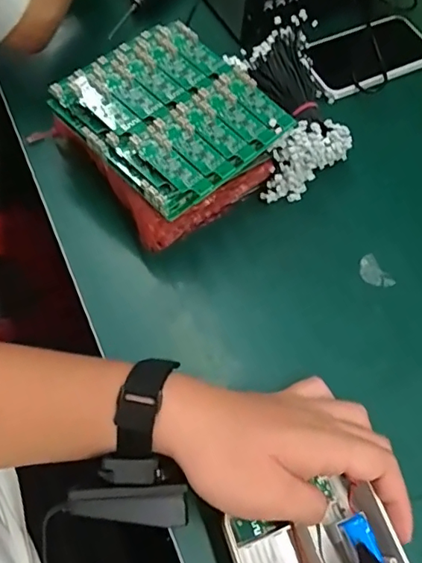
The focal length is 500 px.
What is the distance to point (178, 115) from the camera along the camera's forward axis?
393 mm

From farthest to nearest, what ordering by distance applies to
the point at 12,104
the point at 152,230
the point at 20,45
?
the point at 12,104
the point at 20,45
the point at 152,230

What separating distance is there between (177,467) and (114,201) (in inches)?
10.03

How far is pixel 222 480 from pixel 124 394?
7.6cm

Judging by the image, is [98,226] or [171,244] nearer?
[171,244]

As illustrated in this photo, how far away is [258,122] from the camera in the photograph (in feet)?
1.33

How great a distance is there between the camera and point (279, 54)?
0.49 metres

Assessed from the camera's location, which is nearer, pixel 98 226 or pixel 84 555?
pixel 84 555

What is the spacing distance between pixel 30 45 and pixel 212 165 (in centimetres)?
22.3

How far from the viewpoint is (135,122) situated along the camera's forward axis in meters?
0.39

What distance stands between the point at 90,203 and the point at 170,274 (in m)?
0.11

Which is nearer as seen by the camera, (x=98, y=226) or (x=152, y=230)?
(x=152, y=230)

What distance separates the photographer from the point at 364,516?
32.7 centimetres

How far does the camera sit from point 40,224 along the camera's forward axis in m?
0.80

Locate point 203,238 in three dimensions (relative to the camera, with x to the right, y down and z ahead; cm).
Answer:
(-0.6, -3.8, 45.3)

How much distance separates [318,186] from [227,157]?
12.6 centimetres

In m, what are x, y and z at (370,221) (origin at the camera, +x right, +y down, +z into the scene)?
(0.152, -0.057, 0.474)

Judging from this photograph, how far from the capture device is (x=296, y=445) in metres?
0.29

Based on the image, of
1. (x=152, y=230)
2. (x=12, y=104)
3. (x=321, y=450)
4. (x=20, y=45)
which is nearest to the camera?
(x=321, y=450)

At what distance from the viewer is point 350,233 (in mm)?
465

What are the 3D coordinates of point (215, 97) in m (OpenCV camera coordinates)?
(0.004, -0.150, 0.407)

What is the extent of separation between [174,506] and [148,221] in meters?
0.21

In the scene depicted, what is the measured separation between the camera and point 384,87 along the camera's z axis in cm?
53.3
